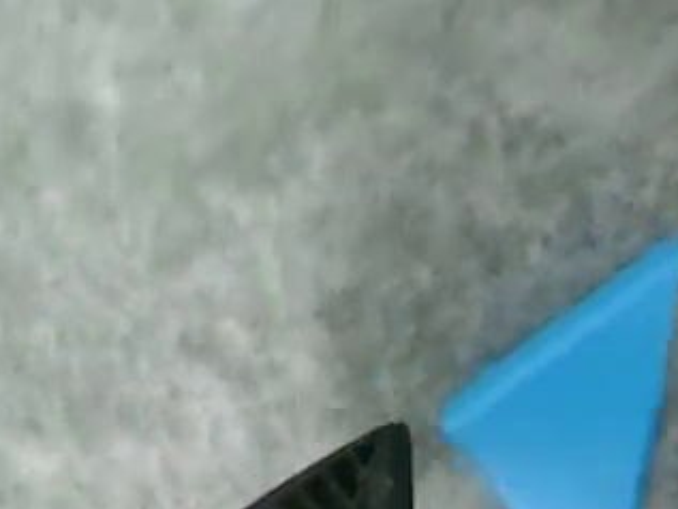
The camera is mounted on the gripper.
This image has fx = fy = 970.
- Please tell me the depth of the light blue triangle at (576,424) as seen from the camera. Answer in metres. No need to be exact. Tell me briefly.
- Relative to the camera, the light blue triangle at (576,424) sits at a depth of 0.11m.
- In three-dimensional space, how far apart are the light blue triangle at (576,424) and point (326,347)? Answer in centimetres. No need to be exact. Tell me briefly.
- A straight line from the light blue triangle at (576,424) to point (326,347) would be 3cm long.
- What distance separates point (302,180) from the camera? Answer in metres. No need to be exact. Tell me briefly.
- The camera is separated from point (302,180) by 0.11m.
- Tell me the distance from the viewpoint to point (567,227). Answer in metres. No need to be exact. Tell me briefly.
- From the viewpoint of this photo, point (567,227) is 0.11m away.
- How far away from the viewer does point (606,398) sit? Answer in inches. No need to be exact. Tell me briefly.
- The camera is separated from point (606,398) by 4in.
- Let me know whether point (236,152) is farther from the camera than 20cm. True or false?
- False
